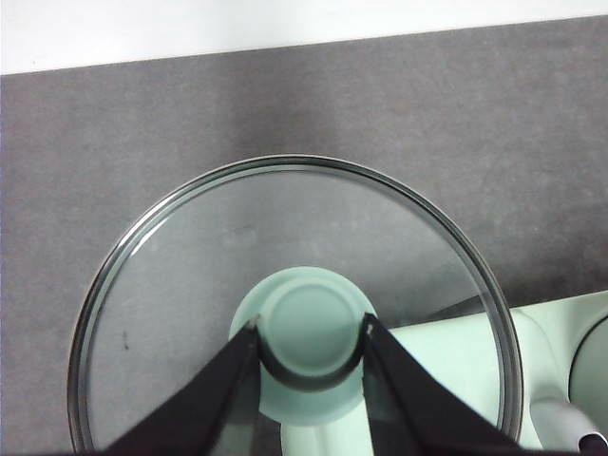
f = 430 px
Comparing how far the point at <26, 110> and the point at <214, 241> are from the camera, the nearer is the point at <214, 241>.
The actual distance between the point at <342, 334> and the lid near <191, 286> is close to 28 centimetres.
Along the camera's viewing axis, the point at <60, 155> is 41 centimetres out.
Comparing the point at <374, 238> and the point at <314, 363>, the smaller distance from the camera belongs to the point at <314, 363>.
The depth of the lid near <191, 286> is 37 centimetres.
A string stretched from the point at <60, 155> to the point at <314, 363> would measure 39 centimetres.
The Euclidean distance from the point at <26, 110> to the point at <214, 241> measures 24 centimetres.
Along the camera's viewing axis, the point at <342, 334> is 11 centimetres out.
